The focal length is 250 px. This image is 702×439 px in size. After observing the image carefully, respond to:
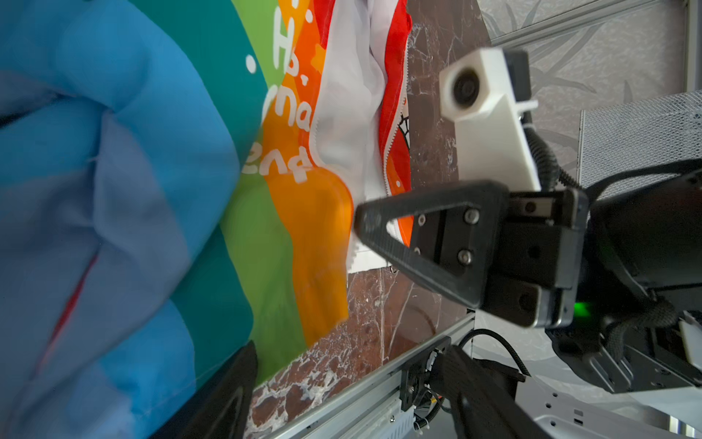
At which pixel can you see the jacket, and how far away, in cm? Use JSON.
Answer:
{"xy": [132, 152], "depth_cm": 10.0}

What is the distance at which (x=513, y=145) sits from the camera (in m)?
0.145

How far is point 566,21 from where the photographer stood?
0.616 m

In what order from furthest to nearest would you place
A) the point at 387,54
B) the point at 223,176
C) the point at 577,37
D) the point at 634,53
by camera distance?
the point at 577,37, the point at 634,53, the point at 387,54, the point at 223,176

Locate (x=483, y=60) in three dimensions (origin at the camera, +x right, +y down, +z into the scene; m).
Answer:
(0.075, -0.082, 0.137)

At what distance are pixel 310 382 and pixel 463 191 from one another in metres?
0.231

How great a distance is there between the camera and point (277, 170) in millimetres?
188

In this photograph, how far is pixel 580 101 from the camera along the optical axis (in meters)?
0.605

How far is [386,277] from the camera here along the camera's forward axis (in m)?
0.349

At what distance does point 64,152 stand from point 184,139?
0.039 m

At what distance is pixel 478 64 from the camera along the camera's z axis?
139mm

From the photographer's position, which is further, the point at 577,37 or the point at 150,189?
the point at 577,37

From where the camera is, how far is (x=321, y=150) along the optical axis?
23.0 centimetres

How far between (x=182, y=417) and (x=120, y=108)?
0.104 m

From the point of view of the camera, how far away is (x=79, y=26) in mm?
82

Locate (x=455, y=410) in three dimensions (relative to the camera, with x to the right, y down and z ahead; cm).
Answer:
(3.6, 6.2, 8.5)

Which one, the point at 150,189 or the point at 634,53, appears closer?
the point at 150,189

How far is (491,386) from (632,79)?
2.729ft
